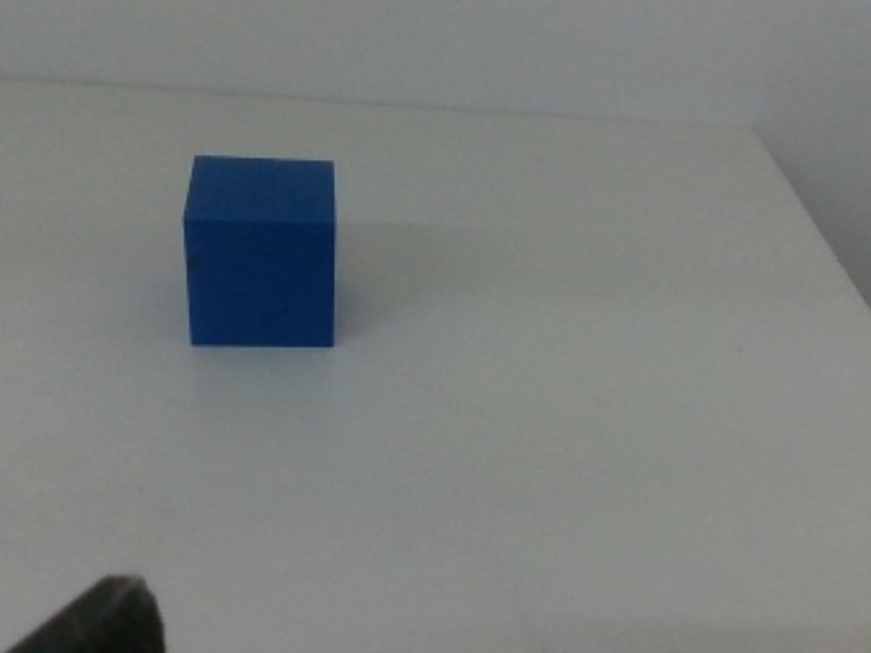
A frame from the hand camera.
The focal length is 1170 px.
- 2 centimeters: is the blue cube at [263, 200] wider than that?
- yes
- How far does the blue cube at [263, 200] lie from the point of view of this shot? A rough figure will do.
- 42 centimeters
